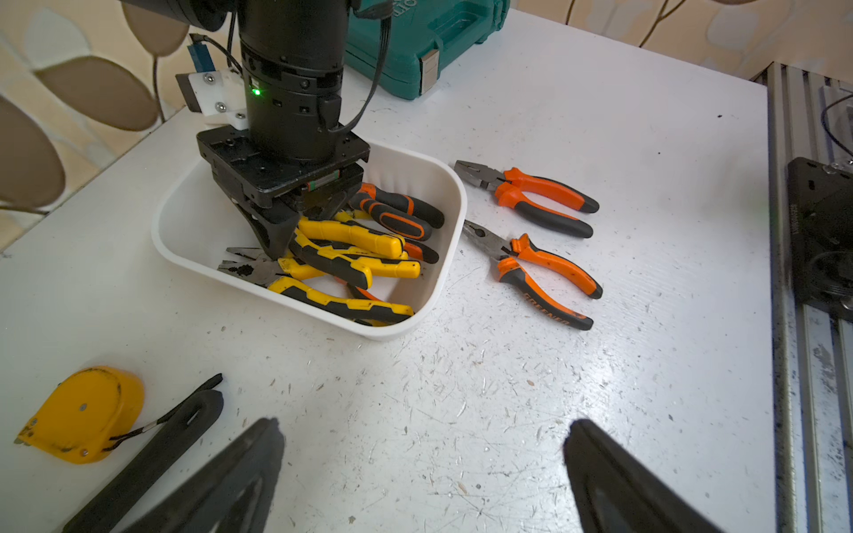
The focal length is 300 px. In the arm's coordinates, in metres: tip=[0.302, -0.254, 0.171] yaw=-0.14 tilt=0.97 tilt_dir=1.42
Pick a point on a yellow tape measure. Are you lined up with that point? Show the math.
Yellow tape measure: pixel (83, 415)
Going straight down, the gripper lands at: (424, 436)
Gap right in the image ~ -0.250 m
Gap up in the image ~ 0.013 m
Image right, in the arm's axes = (cos(yaw), sin(yaw)) = (cos(-0.14), sin(-0.14)) = (0.990, -0.140)
Image up, in the arm's axes = (-sin(yaw), cos(yaw)) = (0.140, 0.990)
Move = gap right * image right + gap up * image up = -0.250 * (0.990, -0.140) + 0.013 * (0.140, 0.990) = (-0.246, 0.048) m
New position = tip + move = (0.302, -0.254) + (-0.246, 0.048) = (0.056, -0.206) m
Distance to move = sqrt((-0.246)**2 + 0.048**2) = 0.251 m
Lined up (within 0.02 m)? 0.251 >= 0.02, so no
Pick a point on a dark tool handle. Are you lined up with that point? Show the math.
Dark tool handle: pixel (152, 457)
Going straight down, the gripper lands at: (424, 436)
Gap right in the image ~ -0.196 m
Gap up in the image ~ -0.012 m
Image right, in the arm's axes = (cos(yaw), sin(yaw)) = (cos(-0.14), sin(-0.14)) = (0.990, -0.140)
Image up, in the arm's axes = (-sin(yaw), cos(yaw)) = (0.140, 0.990)
Move = gap right * image right + gap up * image up = -0.196 * (0.990, -0.140) + (-0.012) * (0.140, 0.990) = (-0.196, 0.016) m
New position = tip + move = (0.302, -0.254) + (-0.196, 0.016) = (0.106, -0.238) m
Distance to move = sqrt((-0.196)**2 + 0.016**2) = 0.197 m
Lined up (within 0.02 m)? 0.197 >= 0.02, so no
